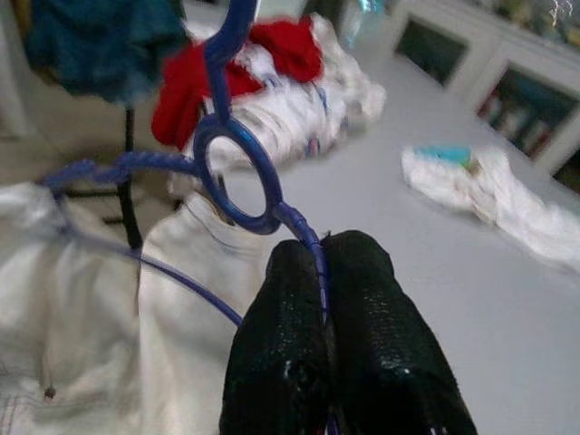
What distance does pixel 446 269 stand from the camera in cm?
43.2

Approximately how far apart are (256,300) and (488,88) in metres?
1.460

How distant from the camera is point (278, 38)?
0.587 m

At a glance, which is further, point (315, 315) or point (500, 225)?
point (500, 225)

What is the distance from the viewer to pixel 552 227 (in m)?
0.562

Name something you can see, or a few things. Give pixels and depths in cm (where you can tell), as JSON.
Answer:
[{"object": "blue wire hanger", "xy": [237, 177]}, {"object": "crumpled white cloth", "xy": [493, 198], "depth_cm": 54.4}]

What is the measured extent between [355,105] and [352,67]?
0.228 meters

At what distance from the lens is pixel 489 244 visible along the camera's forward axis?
0.506 metres

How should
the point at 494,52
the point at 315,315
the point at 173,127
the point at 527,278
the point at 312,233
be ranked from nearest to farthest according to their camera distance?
1. the point at 315,315
2. the point at 312,233
3. the point at 527,278
4. the point at 173,127
5. the point at 494,52

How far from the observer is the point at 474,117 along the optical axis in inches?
36.97

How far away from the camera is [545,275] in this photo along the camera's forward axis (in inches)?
19.22

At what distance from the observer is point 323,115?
0.513 m

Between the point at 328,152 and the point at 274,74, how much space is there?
0.161 m

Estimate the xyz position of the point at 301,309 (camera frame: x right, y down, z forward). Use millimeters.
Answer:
(2, 17, 64)

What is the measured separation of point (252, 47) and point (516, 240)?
523mm

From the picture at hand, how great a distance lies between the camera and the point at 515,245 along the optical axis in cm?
52.9

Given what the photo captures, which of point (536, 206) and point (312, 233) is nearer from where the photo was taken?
point (312, 233)

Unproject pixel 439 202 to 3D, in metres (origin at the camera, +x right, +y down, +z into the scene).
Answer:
(0.223, -0.019, 0.538)
